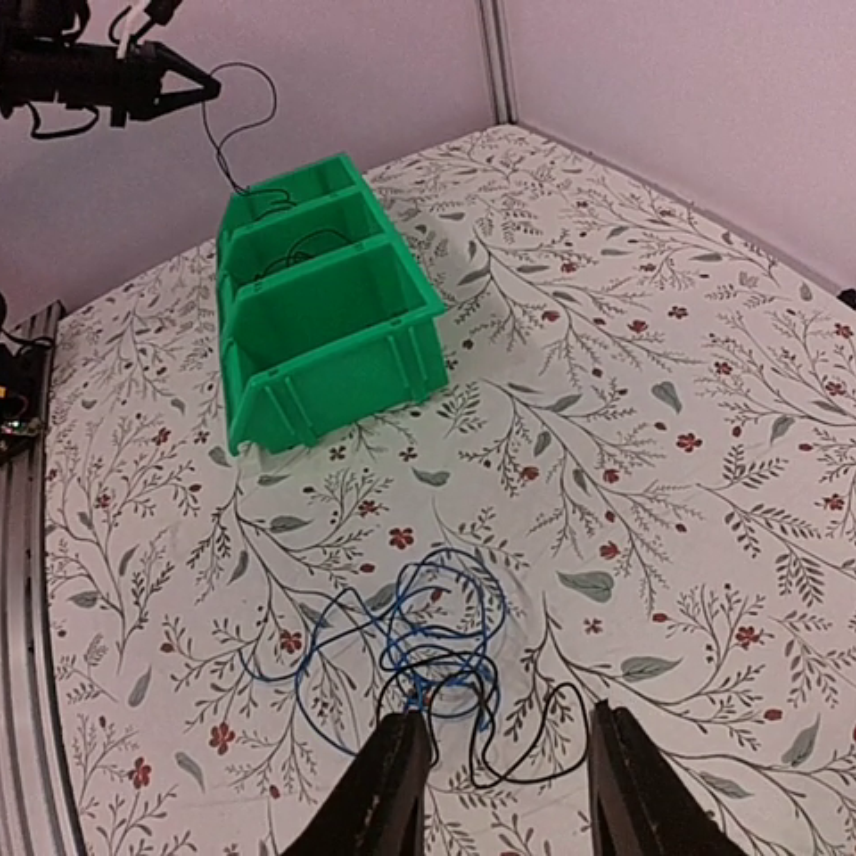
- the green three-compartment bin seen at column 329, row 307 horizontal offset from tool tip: left by 14 centimeters
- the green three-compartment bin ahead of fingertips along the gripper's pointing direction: 42 centimeters
